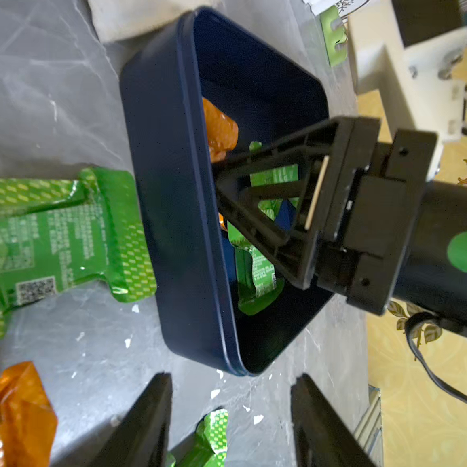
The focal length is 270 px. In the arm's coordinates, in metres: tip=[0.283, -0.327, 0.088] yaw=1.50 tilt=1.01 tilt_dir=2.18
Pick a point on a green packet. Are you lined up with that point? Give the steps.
Green packet: at (51, 235)
Where the gripper would land if lowered vertically: (108, 345)
Gap right in the image: about -0.035 m
Gap up in the image: about 0.054 m
Image right, in the arm's axes = (cos(yaw), sin(yaw)) = (cos(1.50), sin(1.50)) = (0.071, 0.997)
Image up, in the arm's axes = (-sin(yaw), cos(yaw)) = (-0.997, 0.071)
Move = gap right * image right + gap up * image up = -0.035 * (0.071, 0.997) + 0.054 * (-0.997, 0.071) = (-0.056, -0.031) m
Target = tip + move = (0.283, -0.327) + (-0.056, -0.031) = (0.227, -0.358) m
Distance to move = sqrt((-0.056)^2 + (-0.031)^2) = 0.064 m
Lined up (within 0.02 m)? 0.064 >= 0.02, so no
